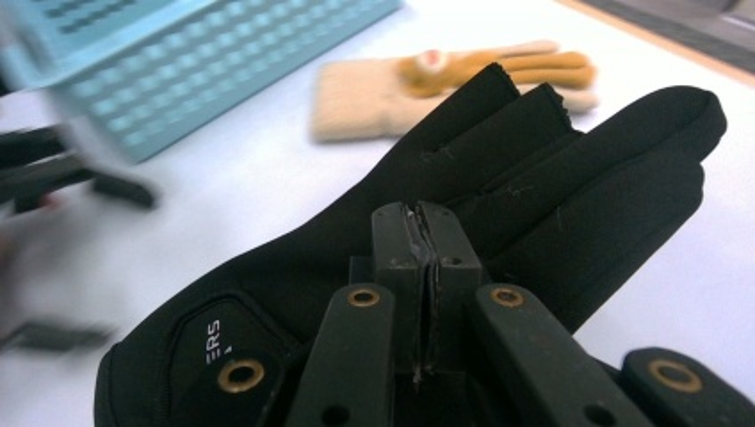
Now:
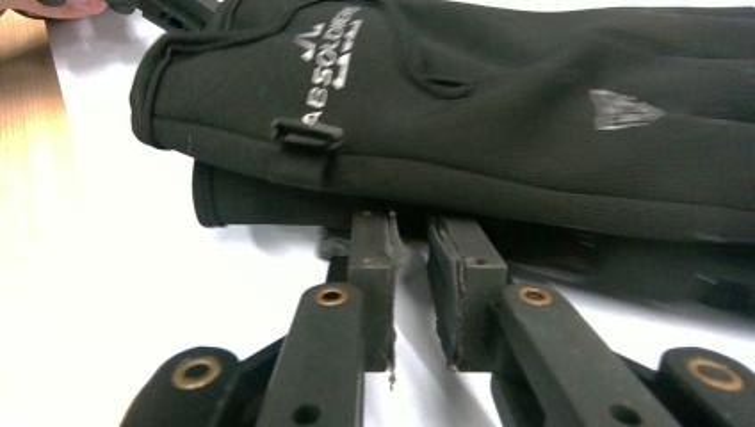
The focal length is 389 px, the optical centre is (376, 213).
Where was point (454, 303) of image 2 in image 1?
on the gripper
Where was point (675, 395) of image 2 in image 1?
on the gripper
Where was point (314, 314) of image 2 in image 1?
on the gripper
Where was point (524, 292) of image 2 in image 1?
on the gripper
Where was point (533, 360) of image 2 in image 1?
on the gripper
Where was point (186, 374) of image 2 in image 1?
on the gripper
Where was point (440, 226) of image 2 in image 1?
on the gripper
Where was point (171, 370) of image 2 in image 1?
on the gripper
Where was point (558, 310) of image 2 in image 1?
on the gripper
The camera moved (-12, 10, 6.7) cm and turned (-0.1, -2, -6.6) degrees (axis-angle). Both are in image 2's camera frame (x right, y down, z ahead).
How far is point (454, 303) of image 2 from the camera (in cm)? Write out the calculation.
Match in image 1: it moves with the camera, so can't triangulate
Depth: about 7.7 cm
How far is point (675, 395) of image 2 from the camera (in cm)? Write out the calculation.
Match in image 1: it moves with the camera, so can't triangulate
Depth: about 5.5 cm
